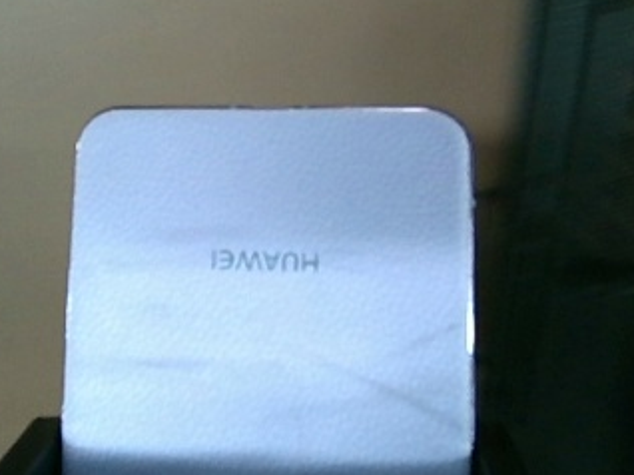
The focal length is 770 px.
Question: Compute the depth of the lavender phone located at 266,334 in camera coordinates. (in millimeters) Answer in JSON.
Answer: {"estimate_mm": 148}

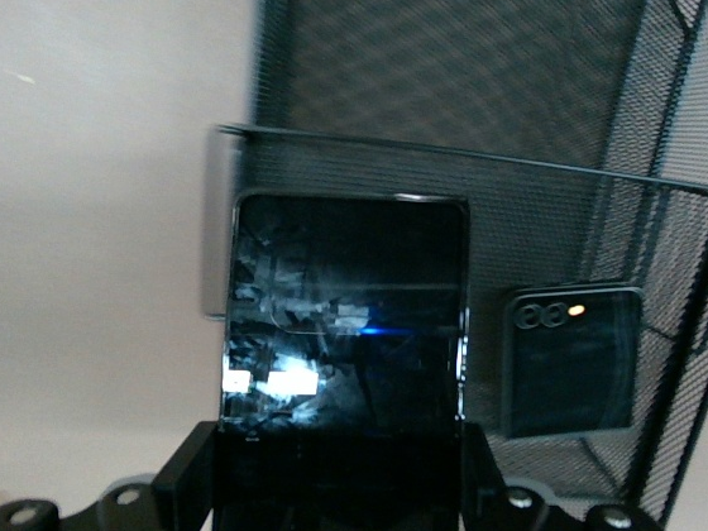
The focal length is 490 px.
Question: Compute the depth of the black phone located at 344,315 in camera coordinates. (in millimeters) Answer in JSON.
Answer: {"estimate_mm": 160}

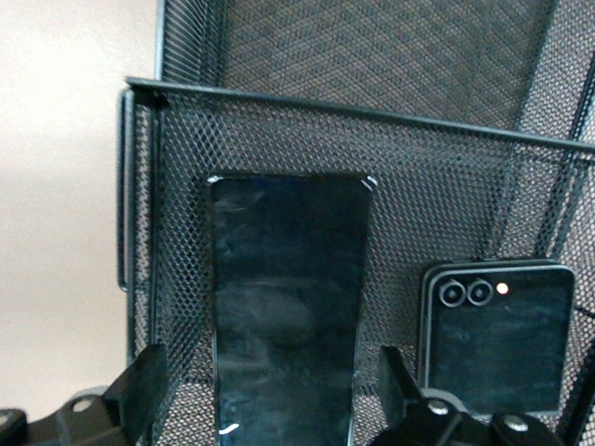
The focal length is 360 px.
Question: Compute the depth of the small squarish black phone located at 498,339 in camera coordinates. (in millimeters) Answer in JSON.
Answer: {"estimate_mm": 177}

